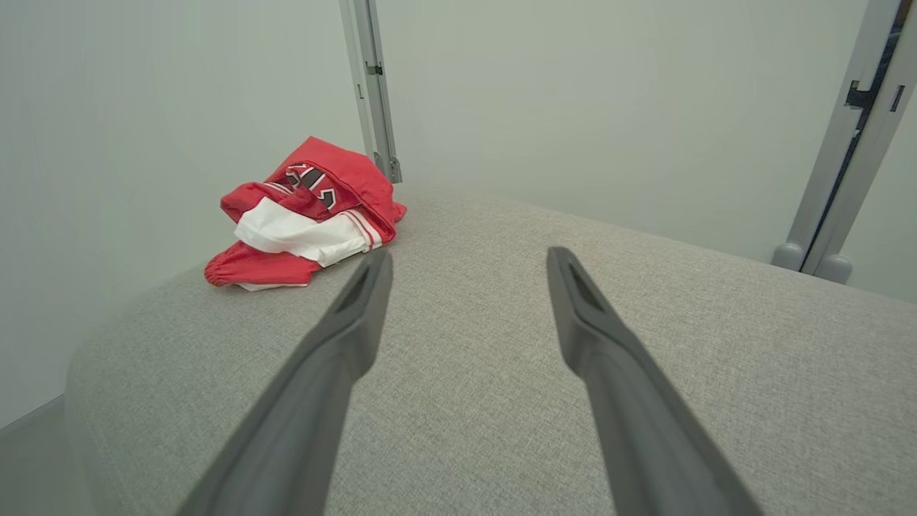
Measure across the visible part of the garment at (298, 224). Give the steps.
Physical span ≈ 20.4 cm
Endpoints: (213, 283), (377, 170)
Apparent span = √((377 − 213)² + (283 − 170)²) = 199 px
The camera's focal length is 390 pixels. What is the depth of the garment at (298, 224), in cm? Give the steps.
Depth = focal length × physical span / apparent span = 390 × 20.4 / 199 = 40.0 cm
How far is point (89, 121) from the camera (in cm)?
59.6
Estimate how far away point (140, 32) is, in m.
0.619
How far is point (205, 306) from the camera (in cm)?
38.4
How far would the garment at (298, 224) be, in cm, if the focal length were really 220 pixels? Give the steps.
Depth = focal length × physical span / apparent span = 220 × 20.4 / 199 = 22.6 cm
